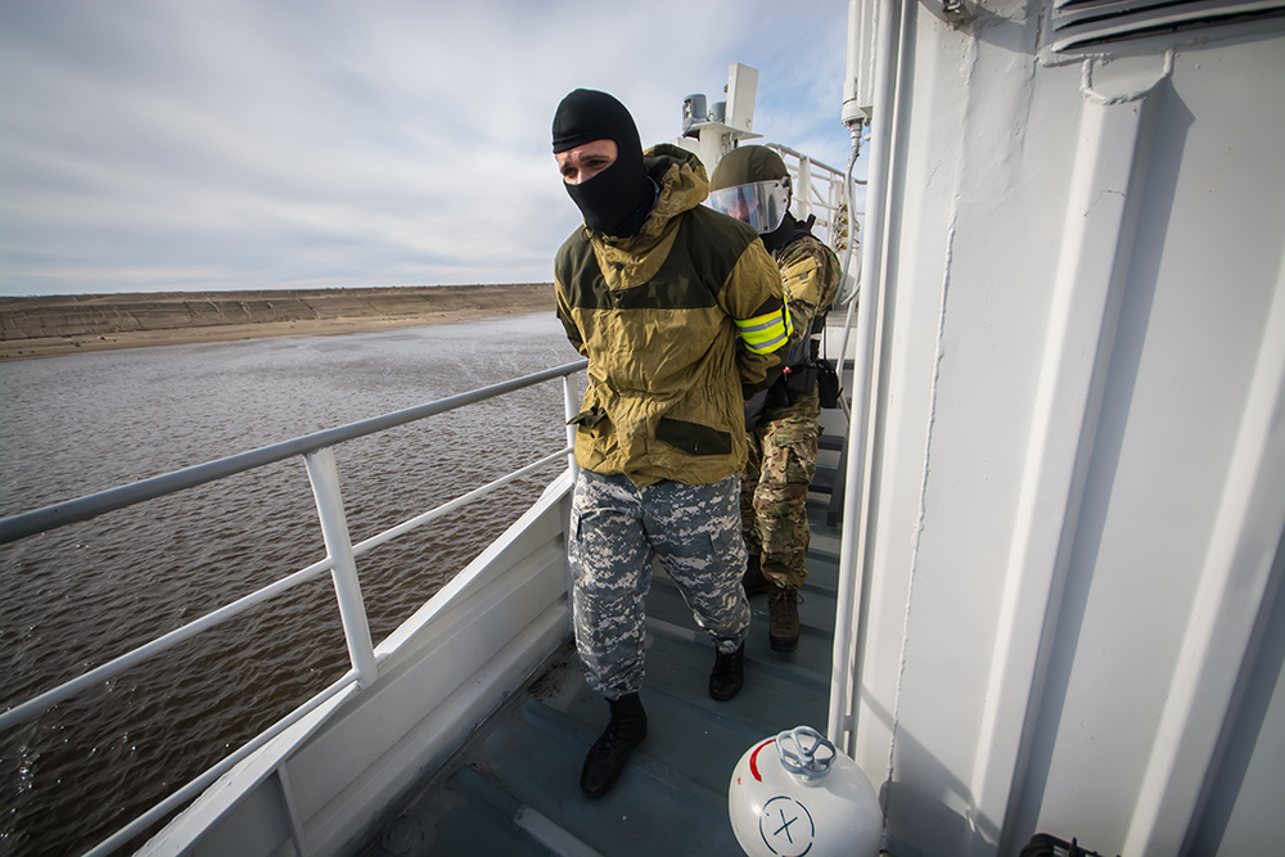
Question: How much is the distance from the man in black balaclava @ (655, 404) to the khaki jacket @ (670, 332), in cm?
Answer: 16 centimetres

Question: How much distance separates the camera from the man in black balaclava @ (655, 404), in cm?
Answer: 138 centimetres

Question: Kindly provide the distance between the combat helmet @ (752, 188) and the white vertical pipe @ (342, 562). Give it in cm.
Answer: 153 centimetres

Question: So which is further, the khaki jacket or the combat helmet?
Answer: The combat helmet

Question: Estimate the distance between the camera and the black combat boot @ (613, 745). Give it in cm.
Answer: 153 centimetres

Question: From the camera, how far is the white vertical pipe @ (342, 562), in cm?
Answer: 140 centimetres

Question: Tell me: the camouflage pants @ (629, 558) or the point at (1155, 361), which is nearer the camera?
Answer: The point at (1155, 361)

